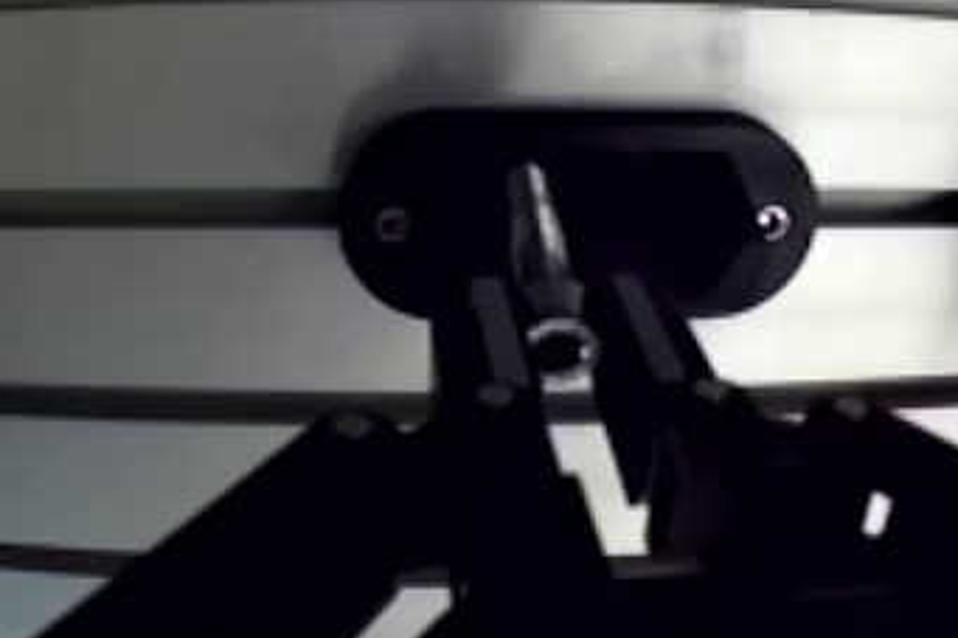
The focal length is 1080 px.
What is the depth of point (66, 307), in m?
0.245
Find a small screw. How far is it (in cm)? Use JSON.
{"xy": [773, 217], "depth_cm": 22.1}
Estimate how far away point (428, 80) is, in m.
0.224
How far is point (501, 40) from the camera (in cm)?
22.1
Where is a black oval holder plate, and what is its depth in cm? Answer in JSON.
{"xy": [684, 195], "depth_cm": 21.7}
